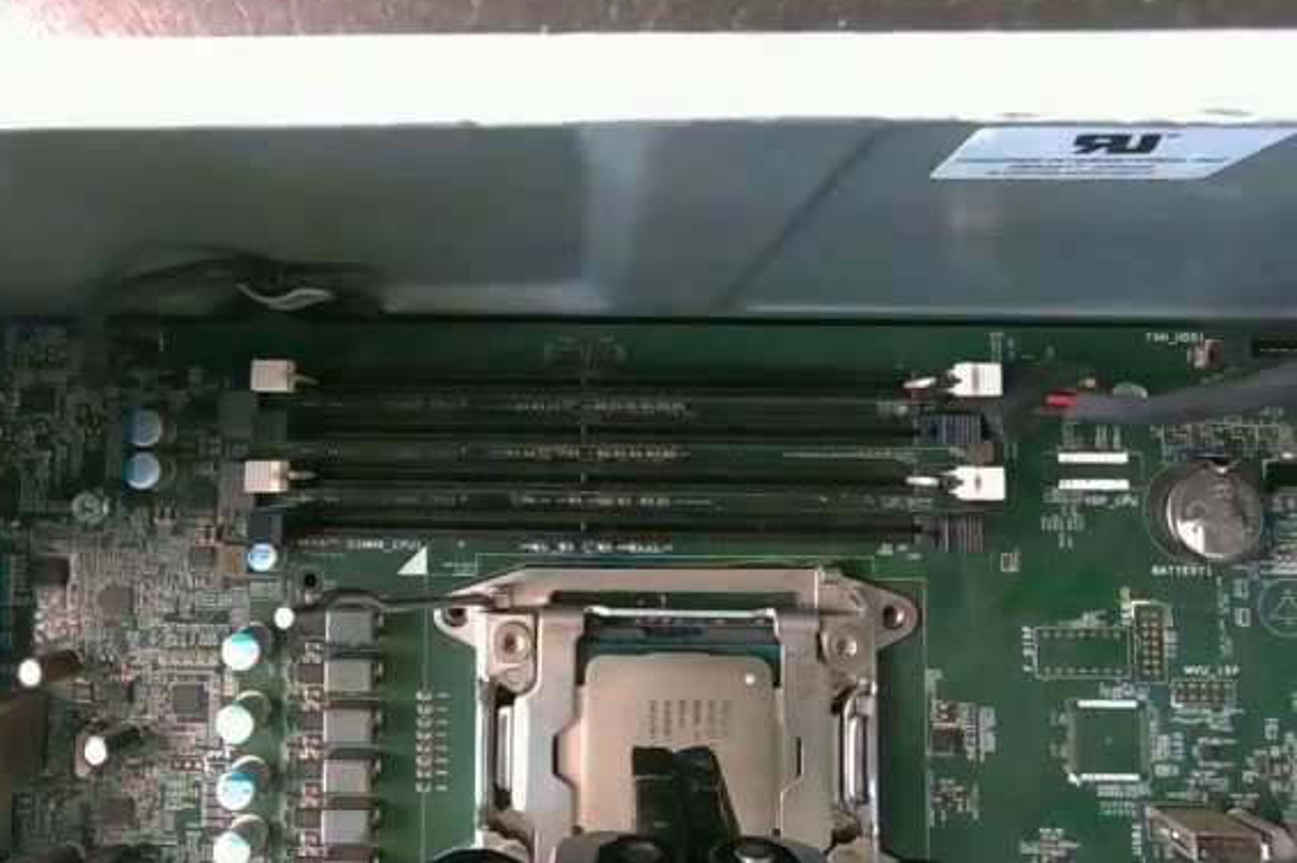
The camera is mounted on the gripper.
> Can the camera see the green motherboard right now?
yes
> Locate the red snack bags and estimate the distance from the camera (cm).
I can't tell, because I don't see any red snack bags.
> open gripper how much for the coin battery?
2.2 cm
